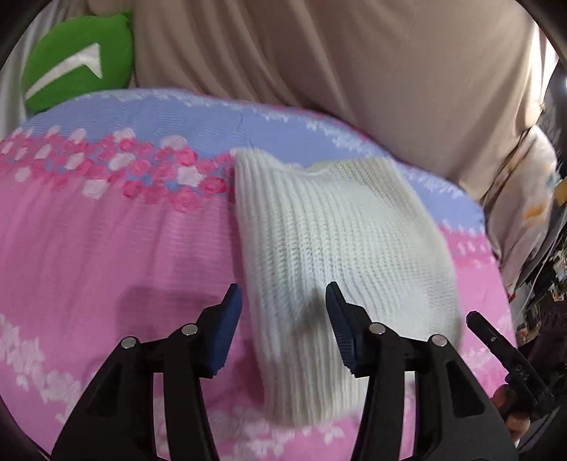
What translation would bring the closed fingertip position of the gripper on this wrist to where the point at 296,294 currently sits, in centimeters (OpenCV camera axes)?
(1.0, 0.6, 1.4)

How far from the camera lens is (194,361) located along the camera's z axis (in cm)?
6.4

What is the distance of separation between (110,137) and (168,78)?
33.2 centimetres

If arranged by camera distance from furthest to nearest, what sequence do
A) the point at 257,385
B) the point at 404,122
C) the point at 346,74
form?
the point at 404,122, the point at 346,74, the point at 257,385

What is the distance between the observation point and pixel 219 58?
40.7 centimetres

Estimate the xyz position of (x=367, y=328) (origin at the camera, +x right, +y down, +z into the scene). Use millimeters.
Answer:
(35, 39, 79)

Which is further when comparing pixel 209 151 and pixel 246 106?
pixel 246 106

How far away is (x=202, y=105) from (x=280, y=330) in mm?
421

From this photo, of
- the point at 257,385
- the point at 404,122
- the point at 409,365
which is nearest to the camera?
the point at 409,365

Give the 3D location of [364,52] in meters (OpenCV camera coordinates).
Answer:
(0.180, -0.395, 0.334)

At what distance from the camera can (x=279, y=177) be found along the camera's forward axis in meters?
0.204

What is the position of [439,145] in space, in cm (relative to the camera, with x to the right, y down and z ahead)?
(47.1, -26.0, 49.2)

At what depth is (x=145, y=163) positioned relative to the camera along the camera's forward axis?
0.249m

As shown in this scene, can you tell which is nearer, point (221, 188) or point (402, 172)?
point (221, 188)

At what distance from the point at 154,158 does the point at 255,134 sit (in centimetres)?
18.1

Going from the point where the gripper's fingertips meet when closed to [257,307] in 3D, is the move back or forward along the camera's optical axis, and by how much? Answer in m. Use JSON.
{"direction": "forward", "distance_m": 0.024}

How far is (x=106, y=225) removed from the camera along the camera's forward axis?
0.624ft

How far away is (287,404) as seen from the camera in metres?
0.116

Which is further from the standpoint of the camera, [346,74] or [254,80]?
[254,80]

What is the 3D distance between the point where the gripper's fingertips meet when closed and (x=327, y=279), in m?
0.036

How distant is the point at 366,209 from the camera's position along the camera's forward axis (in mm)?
195

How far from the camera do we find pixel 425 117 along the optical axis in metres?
0.434

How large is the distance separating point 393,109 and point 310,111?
22.6cm

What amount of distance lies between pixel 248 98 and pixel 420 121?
47.1cm

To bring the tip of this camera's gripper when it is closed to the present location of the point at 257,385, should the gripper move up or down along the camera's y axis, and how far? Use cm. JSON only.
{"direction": "down", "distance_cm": 8.8}

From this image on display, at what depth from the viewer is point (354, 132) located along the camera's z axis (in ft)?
1.690

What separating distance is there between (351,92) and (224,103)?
0.301 m
